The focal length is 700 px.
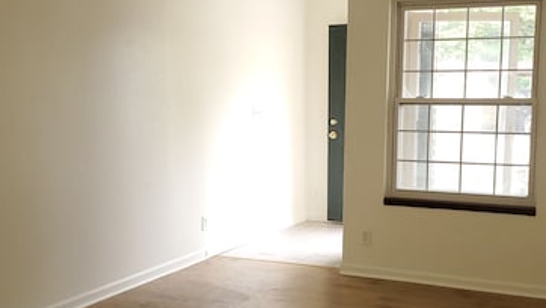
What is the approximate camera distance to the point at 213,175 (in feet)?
18.6

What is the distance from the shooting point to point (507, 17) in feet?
15.1

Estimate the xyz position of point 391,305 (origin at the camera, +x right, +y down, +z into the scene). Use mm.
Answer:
(742, 950, 4330)

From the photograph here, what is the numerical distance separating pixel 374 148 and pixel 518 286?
134cm

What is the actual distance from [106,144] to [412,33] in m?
2.22

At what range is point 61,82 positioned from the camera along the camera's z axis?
4.14 meters

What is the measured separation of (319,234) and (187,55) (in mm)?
2239

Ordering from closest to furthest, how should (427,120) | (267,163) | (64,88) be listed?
(64,88)
(427,120)
(267,163)

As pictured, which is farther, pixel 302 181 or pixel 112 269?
pixel 302 181

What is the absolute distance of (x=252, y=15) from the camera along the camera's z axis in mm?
6125

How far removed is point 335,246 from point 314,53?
7.04 ft

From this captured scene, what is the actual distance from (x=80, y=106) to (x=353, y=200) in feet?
6.53

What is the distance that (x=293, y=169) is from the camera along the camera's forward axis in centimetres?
705

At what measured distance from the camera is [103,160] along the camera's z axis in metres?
4.49

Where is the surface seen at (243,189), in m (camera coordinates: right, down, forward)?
(-0.26, 0.31, 6.15)

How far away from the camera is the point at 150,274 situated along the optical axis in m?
4.95

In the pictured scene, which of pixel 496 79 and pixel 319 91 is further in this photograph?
pixel 319 91

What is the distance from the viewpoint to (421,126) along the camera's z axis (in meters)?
4.93

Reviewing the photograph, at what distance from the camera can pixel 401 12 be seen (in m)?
4.88

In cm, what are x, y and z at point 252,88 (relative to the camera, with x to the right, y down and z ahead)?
(-18, -58, 623)

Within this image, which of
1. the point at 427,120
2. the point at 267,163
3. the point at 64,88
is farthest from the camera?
the point at 267,163

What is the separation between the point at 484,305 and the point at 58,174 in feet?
8.94

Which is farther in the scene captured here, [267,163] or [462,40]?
[267,163]
